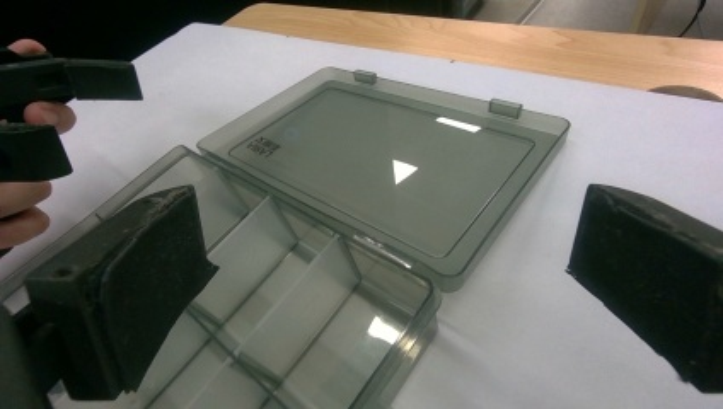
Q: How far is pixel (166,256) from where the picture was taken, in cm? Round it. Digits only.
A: 7
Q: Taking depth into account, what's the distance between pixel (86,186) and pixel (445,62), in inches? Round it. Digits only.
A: 13
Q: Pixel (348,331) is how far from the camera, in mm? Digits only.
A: 176
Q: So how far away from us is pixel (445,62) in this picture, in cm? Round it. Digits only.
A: 30
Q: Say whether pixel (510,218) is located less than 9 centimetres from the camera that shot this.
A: no
